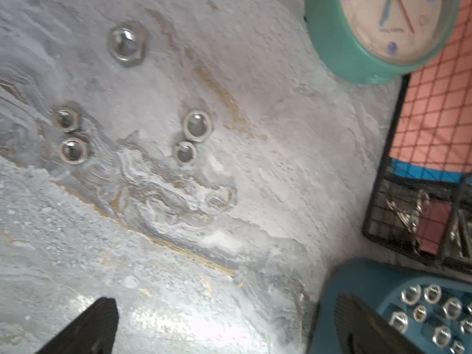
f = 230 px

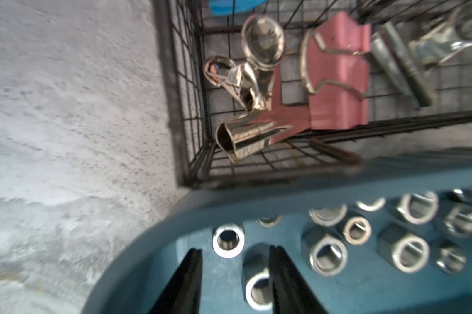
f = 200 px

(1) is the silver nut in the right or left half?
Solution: right
